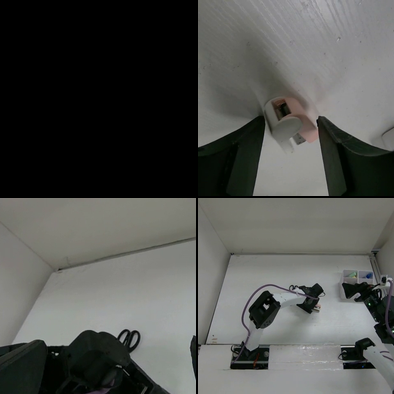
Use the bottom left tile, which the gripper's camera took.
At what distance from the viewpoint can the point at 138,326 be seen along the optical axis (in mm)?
609

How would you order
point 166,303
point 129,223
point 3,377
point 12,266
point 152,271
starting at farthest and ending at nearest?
point 12,266 → point 129,223 → point 152,271 → point 166,303 → point 3,377

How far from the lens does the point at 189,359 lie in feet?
1.552

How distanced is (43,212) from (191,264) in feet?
1.687

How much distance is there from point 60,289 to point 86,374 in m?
0.664

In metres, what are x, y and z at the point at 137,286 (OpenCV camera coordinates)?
(0.111, -0.028, 0.705)

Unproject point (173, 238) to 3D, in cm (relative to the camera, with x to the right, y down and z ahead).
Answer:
(22.6, -17.1, 74.4)

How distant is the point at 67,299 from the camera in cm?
88.2

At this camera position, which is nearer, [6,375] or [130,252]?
[6,375]

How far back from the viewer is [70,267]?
1.054 metres

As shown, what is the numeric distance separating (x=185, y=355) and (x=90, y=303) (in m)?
0.375

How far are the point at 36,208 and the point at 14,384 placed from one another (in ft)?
2.716

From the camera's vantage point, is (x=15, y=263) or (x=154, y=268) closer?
(x=154, y=268)

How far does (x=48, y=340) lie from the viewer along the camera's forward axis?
80.0cm

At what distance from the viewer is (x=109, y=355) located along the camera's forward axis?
301 mm

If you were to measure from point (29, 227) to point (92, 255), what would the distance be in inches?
9.70

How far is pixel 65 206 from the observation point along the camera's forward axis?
0.801m

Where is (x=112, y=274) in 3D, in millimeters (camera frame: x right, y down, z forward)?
(48, -70, 819)

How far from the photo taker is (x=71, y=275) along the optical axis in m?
0.972

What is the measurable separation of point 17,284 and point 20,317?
0.128 meters

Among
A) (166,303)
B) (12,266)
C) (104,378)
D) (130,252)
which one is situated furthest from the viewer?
(12,266)

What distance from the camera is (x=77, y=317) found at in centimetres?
78.2

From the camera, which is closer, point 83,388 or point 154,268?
point 83,388
